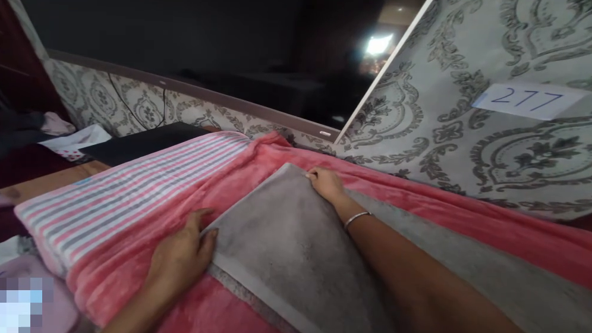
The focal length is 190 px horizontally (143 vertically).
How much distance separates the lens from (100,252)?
252mm

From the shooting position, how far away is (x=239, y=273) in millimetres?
281

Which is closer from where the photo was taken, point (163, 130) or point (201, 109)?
point (163, 130)

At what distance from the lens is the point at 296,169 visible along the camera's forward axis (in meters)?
0.51

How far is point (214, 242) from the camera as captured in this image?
296 millimetres

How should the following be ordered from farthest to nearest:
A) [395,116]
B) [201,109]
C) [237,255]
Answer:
1. [201,109]
2. [395,116]
3. [237,255]

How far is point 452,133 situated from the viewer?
20.51 inches

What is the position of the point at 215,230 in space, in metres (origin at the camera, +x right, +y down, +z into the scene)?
(-0.132, 0.134, 0.309)

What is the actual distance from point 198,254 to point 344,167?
462mm

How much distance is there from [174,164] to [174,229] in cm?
22.5

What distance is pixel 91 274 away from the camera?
8.97 inches

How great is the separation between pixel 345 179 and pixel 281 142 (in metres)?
0.23

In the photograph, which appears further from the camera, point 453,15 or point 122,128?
point 122,128

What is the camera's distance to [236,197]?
391 millimetres

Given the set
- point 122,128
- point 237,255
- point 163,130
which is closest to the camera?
point 237,255

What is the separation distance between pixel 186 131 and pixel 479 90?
0.80m

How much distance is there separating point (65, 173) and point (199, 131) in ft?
1.31

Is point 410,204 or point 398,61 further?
point 410,204

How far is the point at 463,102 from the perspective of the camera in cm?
46.5

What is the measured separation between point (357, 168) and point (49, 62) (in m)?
1.66

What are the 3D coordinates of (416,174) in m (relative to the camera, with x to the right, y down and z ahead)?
(0.335, 0.021, 0.621)

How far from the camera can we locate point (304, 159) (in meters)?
0.56

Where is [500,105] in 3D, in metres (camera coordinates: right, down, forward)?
(0.413, -0.169, 0.457)
